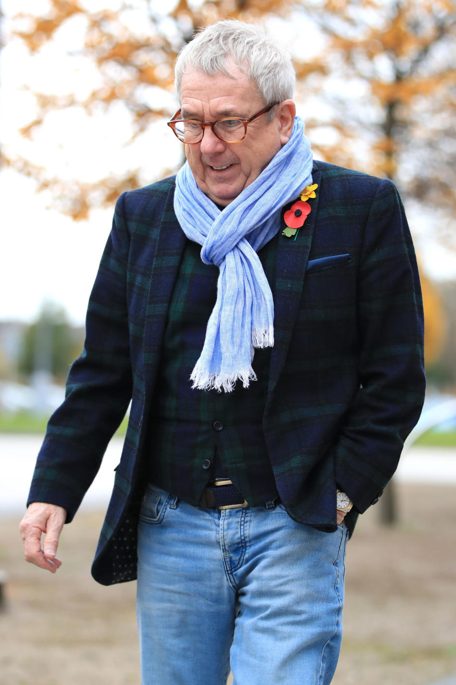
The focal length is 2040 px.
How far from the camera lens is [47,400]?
7893cm

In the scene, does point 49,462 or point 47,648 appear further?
point 47,648

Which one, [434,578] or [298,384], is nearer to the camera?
[298,384]

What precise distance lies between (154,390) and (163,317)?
0.56 ft

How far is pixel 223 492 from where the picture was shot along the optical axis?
445cm

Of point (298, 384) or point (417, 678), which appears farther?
point (417, 678)

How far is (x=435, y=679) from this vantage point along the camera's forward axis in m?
9.80

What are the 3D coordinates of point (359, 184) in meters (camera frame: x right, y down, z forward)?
(0.30, -0.36, 4.69)

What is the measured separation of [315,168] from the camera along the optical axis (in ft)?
16.0

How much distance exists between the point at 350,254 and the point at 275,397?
387 millimetres

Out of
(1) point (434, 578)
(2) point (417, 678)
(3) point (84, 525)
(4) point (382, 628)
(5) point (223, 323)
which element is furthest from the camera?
(3) point (84, 525)

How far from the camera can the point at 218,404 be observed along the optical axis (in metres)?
4.48

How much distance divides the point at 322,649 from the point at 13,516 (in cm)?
1600

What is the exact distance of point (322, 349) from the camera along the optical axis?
4.51 m

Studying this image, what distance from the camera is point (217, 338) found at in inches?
173

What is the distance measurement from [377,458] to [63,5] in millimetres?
10130

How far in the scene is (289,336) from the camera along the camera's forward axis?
14.4ft

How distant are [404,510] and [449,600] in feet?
30.1

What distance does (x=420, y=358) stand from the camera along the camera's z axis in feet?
15.1

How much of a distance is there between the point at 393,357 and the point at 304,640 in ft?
2.23

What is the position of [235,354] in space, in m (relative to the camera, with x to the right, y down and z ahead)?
(0.02, 0.03, 4.30)

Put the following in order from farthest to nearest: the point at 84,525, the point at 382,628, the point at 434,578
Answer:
1. the point at 84,525
2. the point at 434,578
3. the point at 382,628

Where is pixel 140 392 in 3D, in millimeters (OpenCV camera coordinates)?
(-199, 113, 4647)
